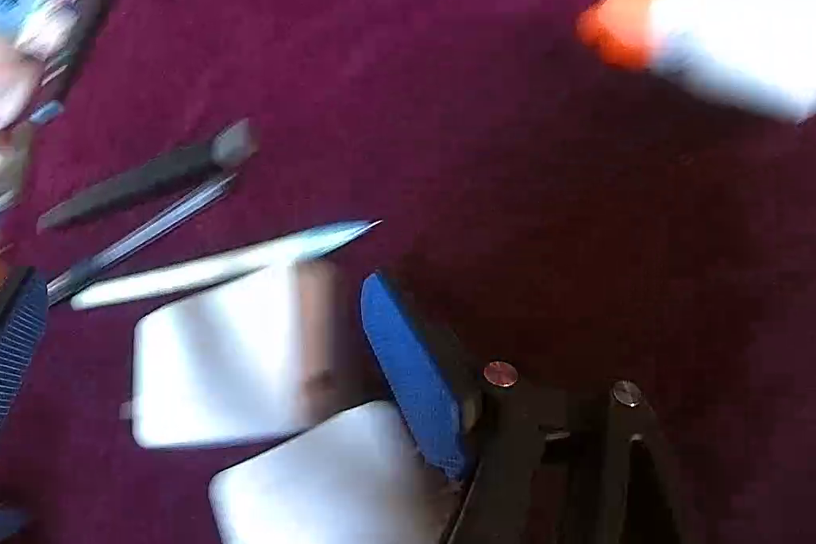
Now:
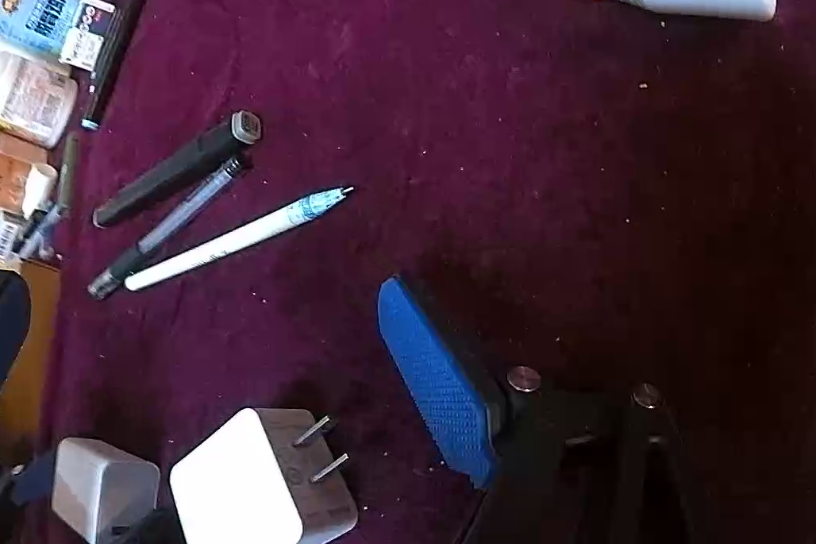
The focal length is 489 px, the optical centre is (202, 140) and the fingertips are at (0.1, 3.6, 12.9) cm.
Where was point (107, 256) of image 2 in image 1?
[60, 262]
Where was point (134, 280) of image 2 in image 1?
[89, 295]
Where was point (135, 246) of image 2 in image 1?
[92, 256]
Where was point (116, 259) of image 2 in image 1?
[70, 267]
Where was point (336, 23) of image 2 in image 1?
[340, 46]
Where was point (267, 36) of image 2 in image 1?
[259, 48]
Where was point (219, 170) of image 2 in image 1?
[198, 189]
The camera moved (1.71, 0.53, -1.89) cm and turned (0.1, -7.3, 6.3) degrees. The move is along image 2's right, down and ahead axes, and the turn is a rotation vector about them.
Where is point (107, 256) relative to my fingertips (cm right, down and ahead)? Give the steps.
In image 1: (60, 262)
Lens distortion: too large to triangulate
Estimated depth ≈ 30.1 cm
Right of the camera ≈ -6.0 cm
Down from the camera ≈ 7.4 cm
From the fingertips = (right, down, depth) − fingertips = (-6.0, 7.4, 30.1) − (0.1, 3.6, 12.9) = (-6.1, 3.8, 17.2) cm
Between the fingers? no
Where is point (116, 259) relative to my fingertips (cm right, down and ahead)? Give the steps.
In image 1: (70, 267)
Lens distortion: too large to triangulate
Estimated depth ≈ 26.6 cm
Right of the camera ≈ -4.8 cm
Down from the camera ≈ 6.7 cm
From the fingertips = (right, down, depth) − fingertips = (-4.8, 6.7, 26.6) − (0.1, 3.6, 12.9) = (-4.9, 3.1, 13.7) cm
Between the fingers? no
